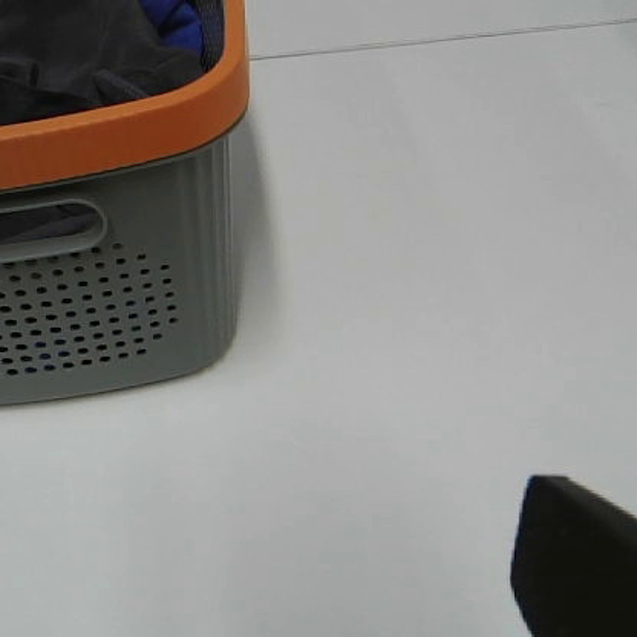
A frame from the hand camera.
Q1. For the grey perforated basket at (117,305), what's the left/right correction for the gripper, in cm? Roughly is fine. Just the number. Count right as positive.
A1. -5

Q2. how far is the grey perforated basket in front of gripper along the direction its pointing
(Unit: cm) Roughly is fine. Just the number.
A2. 27

